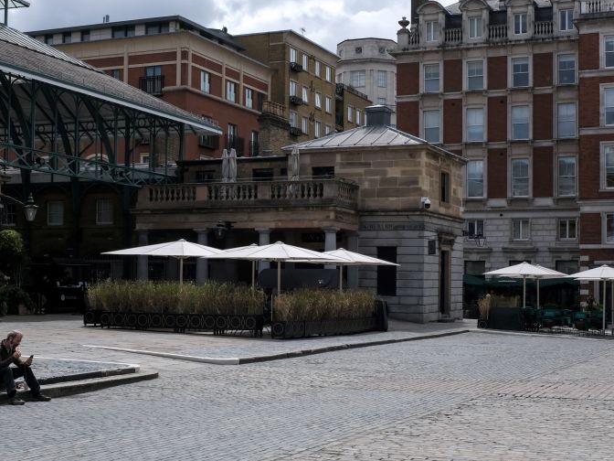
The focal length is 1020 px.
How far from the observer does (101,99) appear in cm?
3762

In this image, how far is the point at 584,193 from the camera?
188 ft

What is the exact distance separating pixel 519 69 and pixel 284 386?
48860 millimetres

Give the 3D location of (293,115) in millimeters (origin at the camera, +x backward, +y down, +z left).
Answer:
(-75586, -8531, 982)

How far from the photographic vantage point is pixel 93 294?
96.0ft

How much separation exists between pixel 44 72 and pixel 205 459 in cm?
2733

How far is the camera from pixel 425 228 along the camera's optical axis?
40.3 metres

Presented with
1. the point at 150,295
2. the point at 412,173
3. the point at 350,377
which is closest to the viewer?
the point at 350,377

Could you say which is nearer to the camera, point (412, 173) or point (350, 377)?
point (350, 377)

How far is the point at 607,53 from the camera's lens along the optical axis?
57790 mm

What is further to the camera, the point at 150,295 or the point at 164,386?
the point at 150,295

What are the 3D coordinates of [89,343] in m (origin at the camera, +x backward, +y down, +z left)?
(-23.62, 2.61, 5.04)

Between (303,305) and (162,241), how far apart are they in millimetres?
17173

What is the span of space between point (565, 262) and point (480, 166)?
7.93 meters

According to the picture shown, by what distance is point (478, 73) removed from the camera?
6308 centimetres

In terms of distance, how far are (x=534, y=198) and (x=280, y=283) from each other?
1219 inches

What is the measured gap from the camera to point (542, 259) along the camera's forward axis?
194 ft

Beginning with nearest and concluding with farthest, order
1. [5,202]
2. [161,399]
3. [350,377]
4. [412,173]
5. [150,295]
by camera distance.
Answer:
[161,399], [350,377], [150,295], [412,173], [5,202]

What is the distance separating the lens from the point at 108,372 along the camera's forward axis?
1695 centimetres

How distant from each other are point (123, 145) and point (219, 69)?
1113 centimetres

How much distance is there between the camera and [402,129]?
2541 inches

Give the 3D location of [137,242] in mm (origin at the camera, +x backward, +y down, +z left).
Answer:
(-43942, 531, 7296)

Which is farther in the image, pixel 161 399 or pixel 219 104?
pixel 219 104
